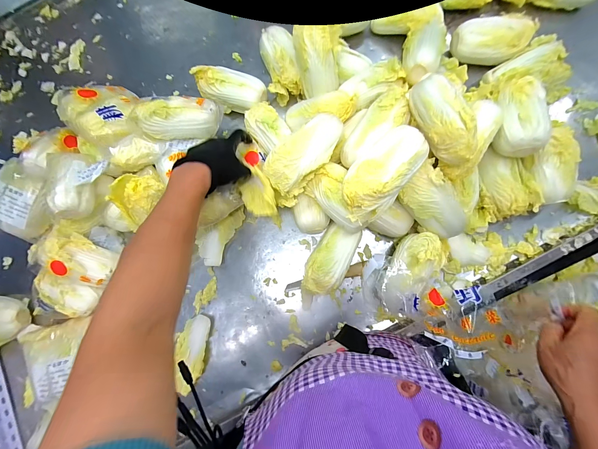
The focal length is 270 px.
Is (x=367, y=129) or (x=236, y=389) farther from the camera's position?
(x=236, y=389)

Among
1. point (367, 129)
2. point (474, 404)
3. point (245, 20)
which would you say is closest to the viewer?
point (474, 404)

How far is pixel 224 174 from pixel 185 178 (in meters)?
0.074

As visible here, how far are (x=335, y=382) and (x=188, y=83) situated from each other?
67.2 centimetres

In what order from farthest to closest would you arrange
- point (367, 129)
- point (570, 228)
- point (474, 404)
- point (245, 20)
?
point (245, 20)
point (570, 228)
point (367, 129)
point (474, 404)

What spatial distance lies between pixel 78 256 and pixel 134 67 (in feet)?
1.511

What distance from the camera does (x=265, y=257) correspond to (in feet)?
1.812

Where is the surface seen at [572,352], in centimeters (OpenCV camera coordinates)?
(34.2, 16.0, 33.1)

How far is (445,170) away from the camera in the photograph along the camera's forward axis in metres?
0.446

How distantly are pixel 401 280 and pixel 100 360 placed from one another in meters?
0.388

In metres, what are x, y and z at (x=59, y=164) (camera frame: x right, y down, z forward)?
(-0.420, -0.104, 0.465)

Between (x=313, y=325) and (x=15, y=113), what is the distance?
0.840 m

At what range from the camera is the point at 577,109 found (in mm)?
547

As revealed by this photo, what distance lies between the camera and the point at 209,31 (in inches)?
24.73

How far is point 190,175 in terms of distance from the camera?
357 millimetres

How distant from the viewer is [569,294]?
0.393 m

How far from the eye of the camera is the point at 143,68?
24.99 inches

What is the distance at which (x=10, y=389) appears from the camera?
0.562 meters

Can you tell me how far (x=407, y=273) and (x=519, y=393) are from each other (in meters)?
0.453

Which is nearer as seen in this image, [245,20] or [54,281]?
[54,281]

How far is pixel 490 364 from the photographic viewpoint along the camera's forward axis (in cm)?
55.8

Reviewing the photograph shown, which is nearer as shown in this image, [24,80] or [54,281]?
[54,281]

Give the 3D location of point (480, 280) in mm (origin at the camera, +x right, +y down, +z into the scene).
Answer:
(347, 106, 507)
